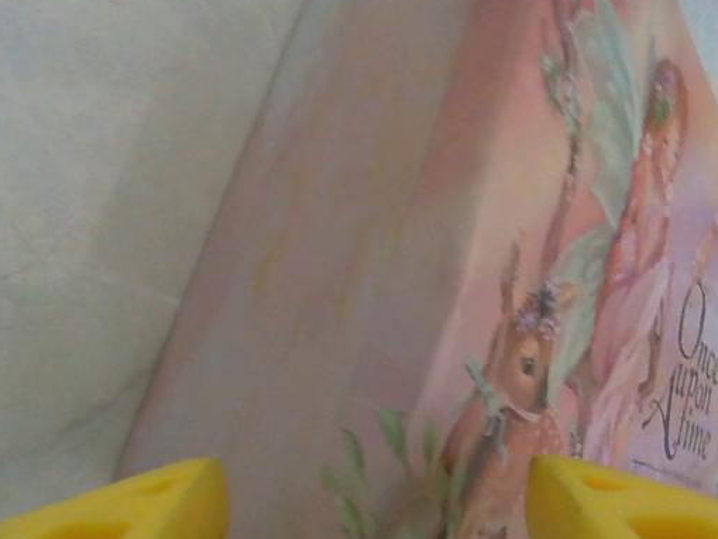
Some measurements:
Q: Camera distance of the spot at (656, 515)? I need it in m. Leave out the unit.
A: 0.068
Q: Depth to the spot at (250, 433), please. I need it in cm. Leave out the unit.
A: 10.8
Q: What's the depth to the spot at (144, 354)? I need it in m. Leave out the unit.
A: 0.143
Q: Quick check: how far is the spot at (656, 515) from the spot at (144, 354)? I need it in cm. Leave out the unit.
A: 11.9
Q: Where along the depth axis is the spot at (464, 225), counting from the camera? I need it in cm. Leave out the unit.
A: 9.1
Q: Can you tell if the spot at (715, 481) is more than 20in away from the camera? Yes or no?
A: no
